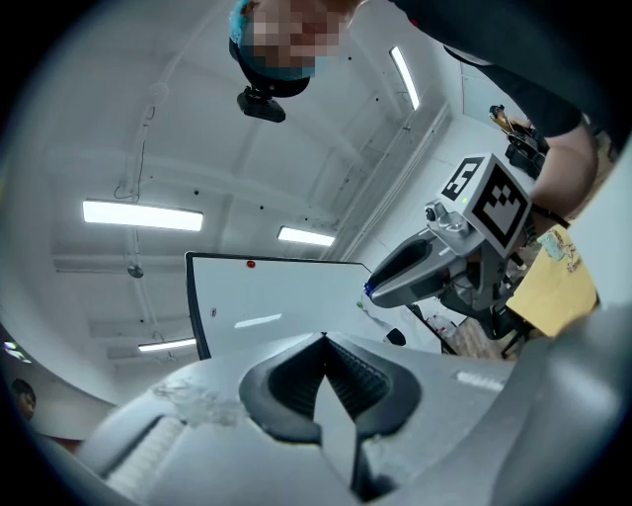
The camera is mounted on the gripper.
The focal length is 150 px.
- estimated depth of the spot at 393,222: 340 centimeters
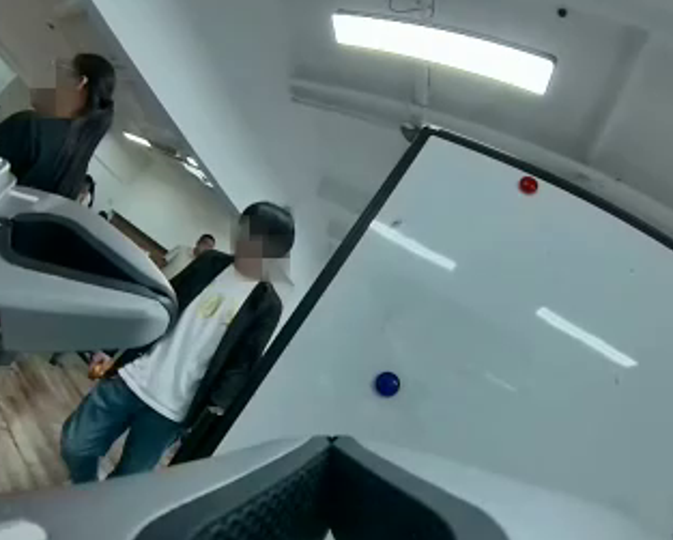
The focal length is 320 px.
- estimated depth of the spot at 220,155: 326 centimeters
